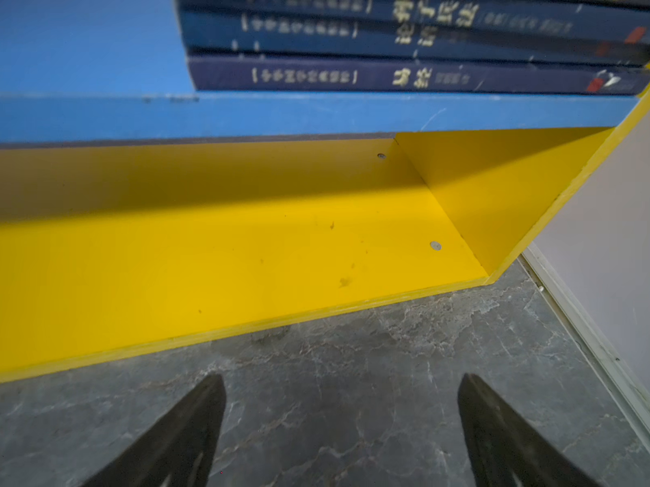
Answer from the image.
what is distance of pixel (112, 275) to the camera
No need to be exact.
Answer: 19 centimetres
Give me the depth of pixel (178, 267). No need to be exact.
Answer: 20 centimetres
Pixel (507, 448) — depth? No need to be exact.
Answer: 7 centimetres
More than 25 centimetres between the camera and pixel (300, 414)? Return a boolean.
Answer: false
